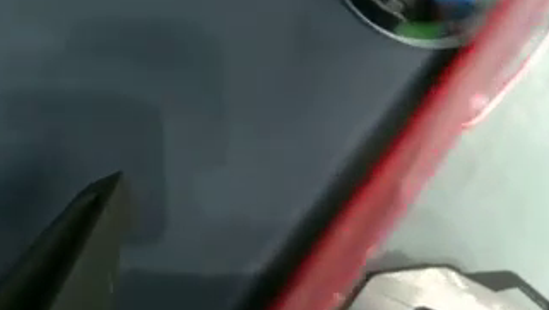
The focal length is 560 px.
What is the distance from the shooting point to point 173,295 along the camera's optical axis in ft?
0.53

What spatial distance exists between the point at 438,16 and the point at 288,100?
0.186 feet

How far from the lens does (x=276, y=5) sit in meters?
0.20

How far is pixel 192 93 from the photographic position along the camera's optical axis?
185 mm

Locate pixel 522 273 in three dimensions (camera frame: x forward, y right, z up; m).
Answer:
(1.215, 0.561, -0.266)

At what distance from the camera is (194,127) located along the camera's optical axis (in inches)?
7.12

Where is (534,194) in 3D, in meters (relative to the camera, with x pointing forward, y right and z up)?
(1.278, 0.610, -0.092)

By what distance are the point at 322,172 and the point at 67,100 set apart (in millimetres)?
82

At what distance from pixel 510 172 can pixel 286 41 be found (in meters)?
1.22

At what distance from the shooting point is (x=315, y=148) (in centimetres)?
18.3

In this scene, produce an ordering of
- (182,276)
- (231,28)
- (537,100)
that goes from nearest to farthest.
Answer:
(182,276)
(231,28)
(537,100)

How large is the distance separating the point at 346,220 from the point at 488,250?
3.786ft

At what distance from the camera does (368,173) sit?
0.19 meters

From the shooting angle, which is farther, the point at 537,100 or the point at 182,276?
the point at 537,100

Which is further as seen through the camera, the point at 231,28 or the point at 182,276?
the point at 231,28

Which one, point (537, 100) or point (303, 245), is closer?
point (303, 245)

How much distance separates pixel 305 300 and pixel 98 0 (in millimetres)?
117

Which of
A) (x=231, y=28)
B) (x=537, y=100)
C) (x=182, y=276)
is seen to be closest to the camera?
(x=182, y=276)

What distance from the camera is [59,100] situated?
0.587 ft

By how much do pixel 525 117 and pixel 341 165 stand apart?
1.29m

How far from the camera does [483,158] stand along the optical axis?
127.7 cm

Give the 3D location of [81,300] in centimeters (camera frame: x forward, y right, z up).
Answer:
(9.6, -3.3, -2.5)

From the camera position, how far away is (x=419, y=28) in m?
0.19
